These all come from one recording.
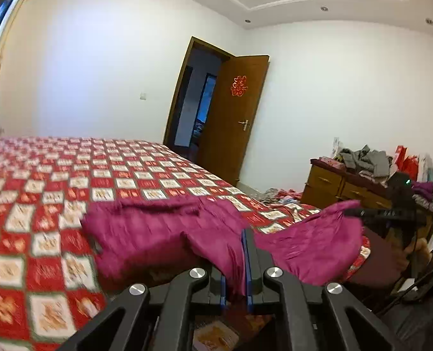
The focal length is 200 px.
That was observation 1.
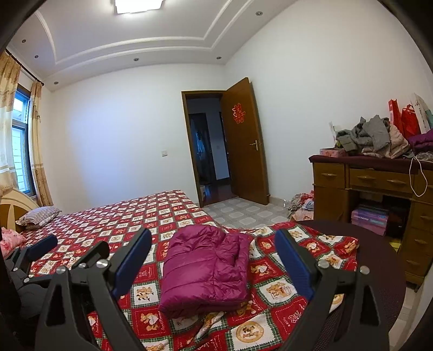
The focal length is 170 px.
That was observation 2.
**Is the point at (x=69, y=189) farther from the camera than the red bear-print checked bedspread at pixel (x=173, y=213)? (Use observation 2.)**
yes

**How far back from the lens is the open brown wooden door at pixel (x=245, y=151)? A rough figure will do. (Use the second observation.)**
approximately 2.6 m

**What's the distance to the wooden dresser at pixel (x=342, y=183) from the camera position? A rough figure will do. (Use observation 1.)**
approximately 1.2 m

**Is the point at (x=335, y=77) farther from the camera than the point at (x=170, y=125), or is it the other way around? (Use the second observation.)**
the point at (x=170, y=125)

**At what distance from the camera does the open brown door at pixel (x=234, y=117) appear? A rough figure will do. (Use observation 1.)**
approximately 2.7 m

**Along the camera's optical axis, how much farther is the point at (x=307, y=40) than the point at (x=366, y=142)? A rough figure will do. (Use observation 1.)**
approximately 0.4 m

